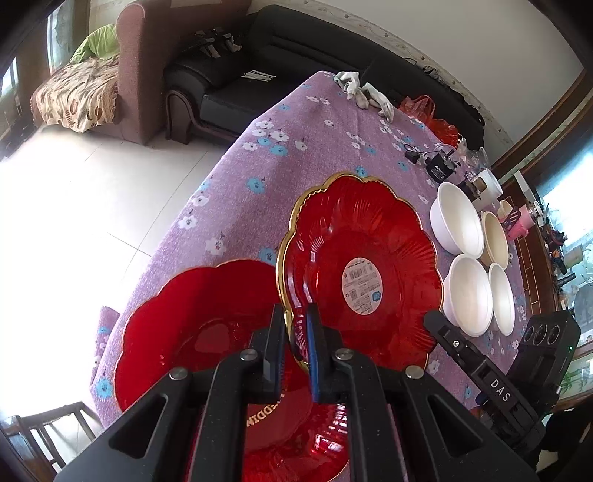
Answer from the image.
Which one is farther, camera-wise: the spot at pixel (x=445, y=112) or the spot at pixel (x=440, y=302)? The spot at pixel (x=445, y=112)
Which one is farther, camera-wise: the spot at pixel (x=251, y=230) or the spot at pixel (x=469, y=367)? The spot at pixel (x=251, y=230)
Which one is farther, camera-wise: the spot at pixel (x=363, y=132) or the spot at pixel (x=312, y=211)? The spot at pixel (x=363, y=132)
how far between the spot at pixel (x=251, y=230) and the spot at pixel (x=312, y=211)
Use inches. 4.4 inches
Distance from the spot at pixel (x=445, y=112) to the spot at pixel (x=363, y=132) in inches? 50.0 inches
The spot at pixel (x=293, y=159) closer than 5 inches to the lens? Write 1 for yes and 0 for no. 0
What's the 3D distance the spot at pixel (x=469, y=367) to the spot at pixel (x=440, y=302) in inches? 2.6 inches
